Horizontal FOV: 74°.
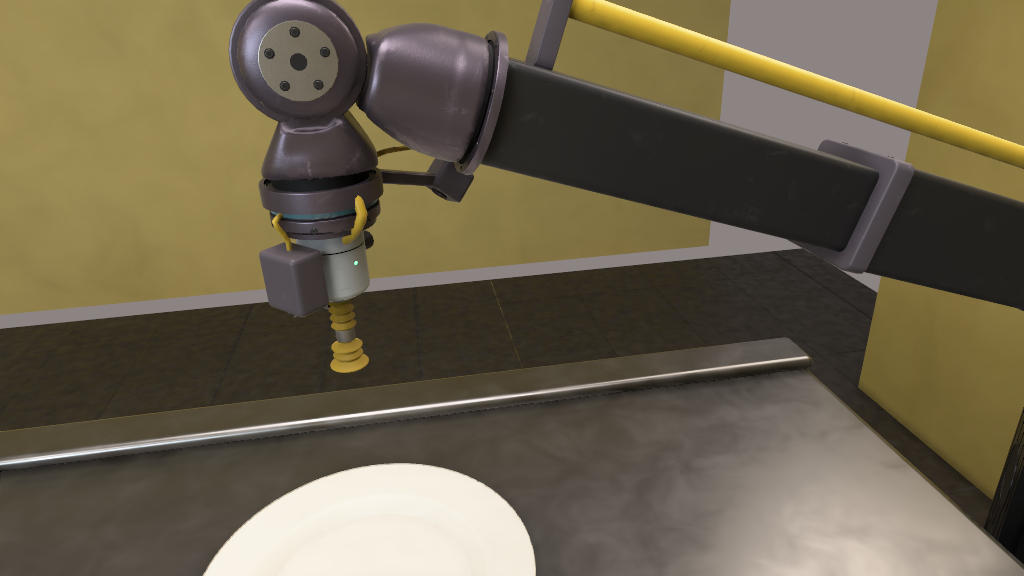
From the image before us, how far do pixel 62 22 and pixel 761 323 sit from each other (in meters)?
3.32

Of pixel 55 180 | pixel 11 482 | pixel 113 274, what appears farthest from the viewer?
pixel 113 274

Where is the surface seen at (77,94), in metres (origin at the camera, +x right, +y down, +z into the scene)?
(-1.954, -0.870, 3.033)

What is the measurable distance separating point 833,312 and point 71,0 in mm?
3615

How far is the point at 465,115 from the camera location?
0.36 m

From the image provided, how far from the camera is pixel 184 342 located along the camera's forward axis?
3030mm

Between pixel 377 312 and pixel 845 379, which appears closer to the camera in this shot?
pixel 845 379

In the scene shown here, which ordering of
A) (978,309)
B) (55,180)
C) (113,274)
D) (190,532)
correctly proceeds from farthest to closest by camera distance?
(113,274)
(55,180)
(978,309)
(190,532)

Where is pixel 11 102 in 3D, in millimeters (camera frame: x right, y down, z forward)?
(-2227, -825, 3001)

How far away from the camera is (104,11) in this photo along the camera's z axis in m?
2.92

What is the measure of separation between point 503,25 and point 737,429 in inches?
110.91

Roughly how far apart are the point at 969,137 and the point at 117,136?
3.47 metres

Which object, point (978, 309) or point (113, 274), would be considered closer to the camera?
point (978, 309)

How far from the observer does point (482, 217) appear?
11.781 ft

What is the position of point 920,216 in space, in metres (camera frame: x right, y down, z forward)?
(0.278, -0.049, 0.459)

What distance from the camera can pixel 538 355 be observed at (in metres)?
2.81

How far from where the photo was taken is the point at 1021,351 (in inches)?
71.52

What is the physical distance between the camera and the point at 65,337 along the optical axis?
3.12 m

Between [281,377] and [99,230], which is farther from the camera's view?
[99,230]

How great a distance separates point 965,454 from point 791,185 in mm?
2082

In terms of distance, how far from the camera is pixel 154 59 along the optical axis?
9.937 ft

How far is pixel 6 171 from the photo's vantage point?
122.42 inches

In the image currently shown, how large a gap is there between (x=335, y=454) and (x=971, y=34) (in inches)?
80.36
